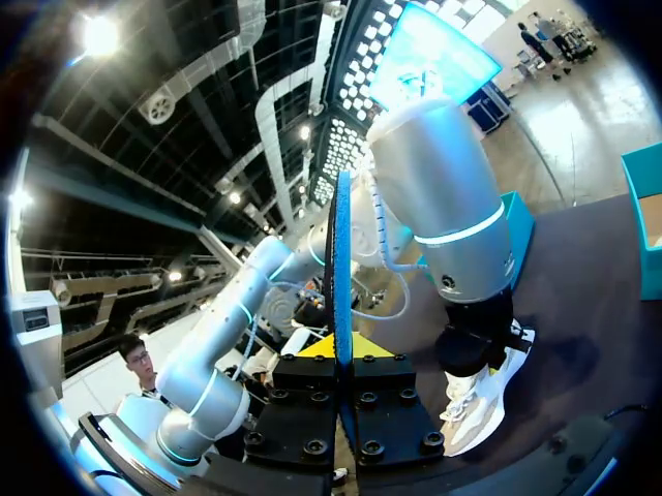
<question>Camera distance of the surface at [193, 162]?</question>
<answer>4.15m</answer>
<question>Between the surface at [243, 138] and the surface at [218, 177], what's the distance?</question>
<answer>1.31m</answer>
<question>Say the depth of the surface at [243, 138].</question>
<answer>5.11m</answer>
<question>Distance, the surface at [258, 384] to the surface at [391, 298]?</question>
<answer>2.66m</answer>
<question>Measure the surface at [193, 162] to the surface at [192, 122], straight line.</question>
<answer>1.28m</answer>
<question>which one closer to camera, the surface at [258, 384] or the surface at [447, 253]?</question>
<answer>The surface at [447, 253]</answer>
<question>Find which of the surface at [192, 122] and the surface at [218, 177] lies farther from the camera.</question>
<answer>The surface at [218, 177]</answer>
